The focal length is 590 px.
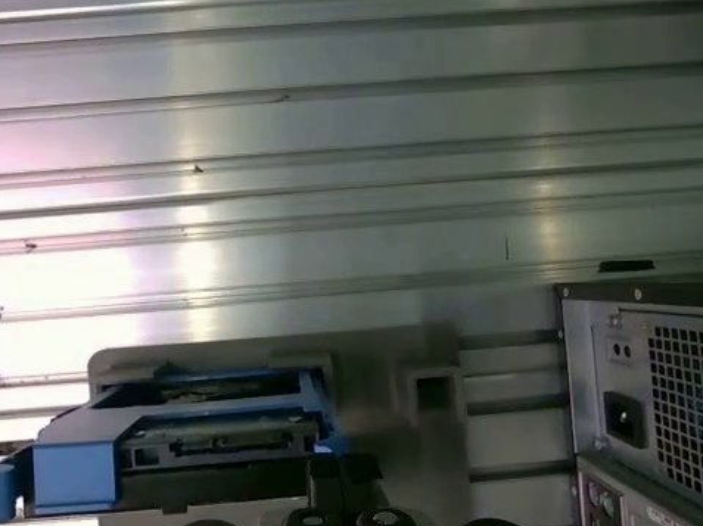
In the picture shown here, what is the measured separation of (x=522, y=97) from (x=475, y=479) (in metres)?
0.235

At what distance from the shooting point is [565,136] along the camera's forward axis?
1.224 ft

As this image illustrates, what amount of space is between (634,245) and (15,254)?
0.379 m

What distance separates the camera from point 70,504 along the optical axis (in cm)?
18.1

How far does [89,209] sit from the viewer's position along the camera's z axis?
13.40 inches

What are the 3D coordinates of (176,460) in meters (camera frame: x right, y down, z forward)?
(-0.058, 0.066, 0.191)

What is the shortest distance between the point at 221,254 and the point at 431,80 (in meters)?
0.167

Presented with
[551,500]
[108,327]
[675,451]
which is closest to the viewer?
[675,451]

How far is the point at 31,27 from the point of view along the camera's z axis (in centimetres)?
33.9

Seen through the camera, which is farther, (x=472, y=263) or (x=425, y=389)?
(x=472, y=263)

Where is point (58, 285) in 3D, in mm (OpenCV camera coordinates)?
(-176, 13, 337)

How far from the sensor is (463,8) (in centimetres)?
36.8

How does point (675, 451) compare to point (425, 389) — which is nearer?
point (675, 451)

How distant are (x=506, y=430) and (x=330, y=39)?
262 mm

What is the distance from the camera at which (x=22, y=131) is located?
0.337 m

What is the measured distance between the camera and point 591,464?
0.340m

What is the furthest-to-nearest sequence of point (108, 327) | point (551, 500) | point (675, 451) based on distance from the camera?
point (551, 500) > point (108, 327) > point (675, 451)

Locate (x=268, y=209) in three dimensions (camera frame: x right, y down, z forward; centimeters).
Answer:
(-5.0, -3.2, 35.2)

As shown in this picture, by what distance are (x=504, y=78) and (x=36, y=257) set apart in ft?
1.007

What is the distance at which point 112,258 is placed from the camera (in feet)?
1.118

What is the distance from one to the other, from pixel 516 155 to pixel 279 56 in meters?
0.158

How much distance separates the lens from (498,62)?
37.0 centimetres

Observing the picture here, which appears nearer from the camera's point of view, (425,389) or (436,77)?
(425,389)
